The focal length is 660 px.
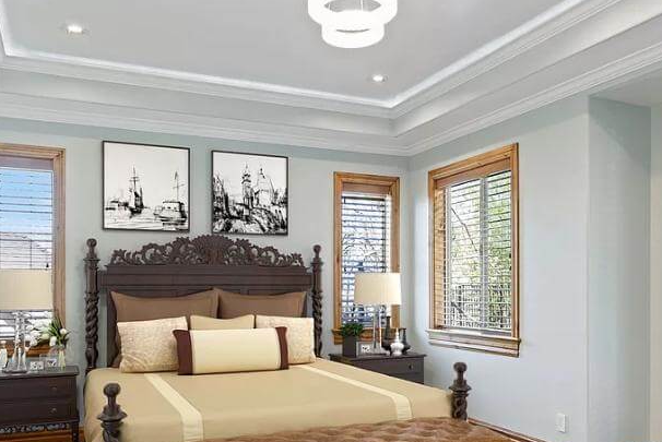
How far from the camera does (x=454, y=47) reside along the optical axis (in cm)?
461

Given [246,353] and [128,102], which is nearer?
[246,353]

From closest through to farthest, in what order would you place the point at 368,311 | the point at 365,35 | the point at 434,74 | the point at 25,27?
the point at 365,35, the point at 25,27, the point at 434,74, the point at 368,311

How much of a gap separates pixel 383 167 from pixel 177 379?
3112 mm

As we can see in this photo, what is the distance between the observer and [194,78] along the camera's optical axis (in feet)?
17.2

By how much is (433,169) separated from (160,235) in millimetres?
2514

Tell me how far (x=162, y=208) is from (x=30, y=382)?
1734mm

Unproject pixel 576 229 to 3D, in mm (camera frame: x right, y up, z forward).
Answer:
(1675, -68, 4476)

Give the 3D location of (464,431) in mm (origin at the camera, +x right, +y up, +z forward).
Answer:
(665, -1047, 3165)

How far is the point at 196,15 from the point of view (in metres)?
4.13

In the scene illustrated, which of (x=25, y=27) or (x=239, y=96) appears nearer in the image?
(x=25, y=27)

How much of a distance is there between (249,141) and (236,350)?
6.96ft

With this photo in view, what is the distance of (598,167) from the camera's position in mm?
4443

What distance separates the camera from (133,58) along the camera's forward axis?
4868mm

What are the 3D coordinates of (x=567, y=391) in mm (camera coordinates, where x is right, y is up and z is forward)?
(1635, -1179, 4415)

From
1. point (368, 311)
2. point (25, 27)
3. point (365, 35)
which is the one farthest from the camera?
point (368, 311)

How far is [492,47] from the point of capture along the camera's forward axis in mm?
4575

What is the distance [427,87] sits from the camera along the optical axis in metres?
5.38

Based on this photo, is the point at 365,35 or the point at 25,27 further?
the point at 25,27

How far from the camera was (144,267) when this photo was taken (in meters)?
5.38

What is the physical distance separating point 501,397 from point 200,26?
345cm

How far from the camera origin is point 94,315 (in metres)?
5.20

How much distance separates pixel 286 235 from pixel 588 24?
3077 millimetres
